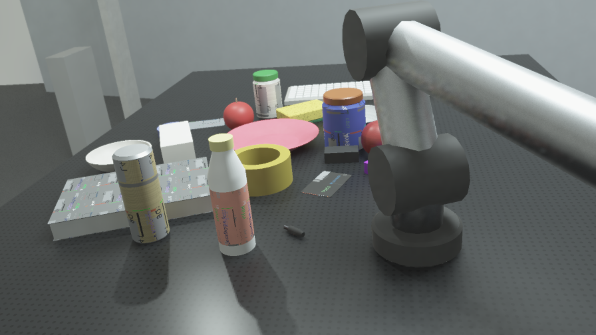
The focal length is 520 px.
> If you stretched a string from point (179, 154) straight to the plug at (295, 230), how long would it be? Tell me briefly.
36.2 centimeters or so.
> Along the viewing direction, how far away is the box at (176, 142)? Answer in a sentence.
That's 97.3 centimeters.
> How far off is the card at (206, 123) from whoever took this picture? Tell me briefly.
120.3 centimeters.
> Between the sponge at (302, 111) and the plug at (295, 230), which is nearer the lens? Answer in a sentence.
The plug is closest.
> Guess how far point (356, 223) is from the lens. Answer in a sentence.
It's roughly 73.0 centimeters from the lens.
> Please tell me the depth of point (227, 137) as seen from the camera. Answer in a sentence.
It's about 63.7 centimeters away.
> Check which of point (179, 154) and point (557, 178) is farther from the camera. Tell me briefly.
point (179, 154)
